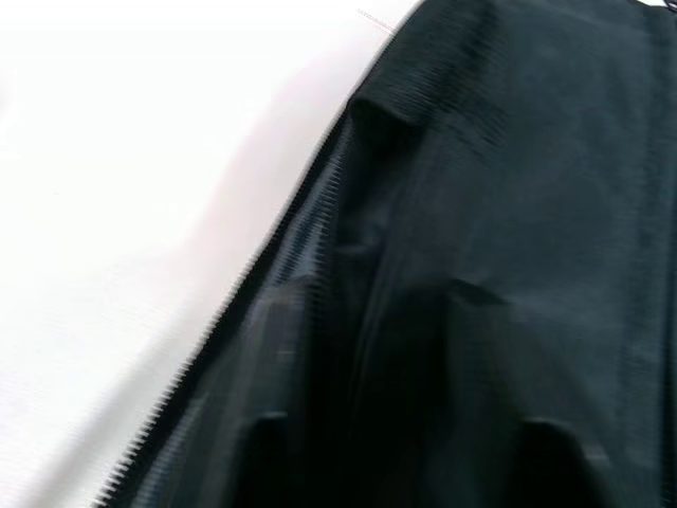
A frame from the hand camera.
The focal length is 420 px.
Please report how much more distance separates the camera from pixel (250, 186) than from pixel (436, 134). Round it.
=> 3 centimetres
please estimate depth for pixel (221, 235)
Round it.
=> 13 centimetres
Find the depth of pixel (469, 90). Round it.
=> 11 centimetres
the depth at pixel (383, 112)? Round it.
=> 10 centimetres
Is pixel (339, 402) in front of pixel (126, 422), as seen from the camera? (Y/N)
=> Y
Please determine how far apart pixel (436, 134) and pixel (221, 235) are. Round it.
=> 7 centimetres
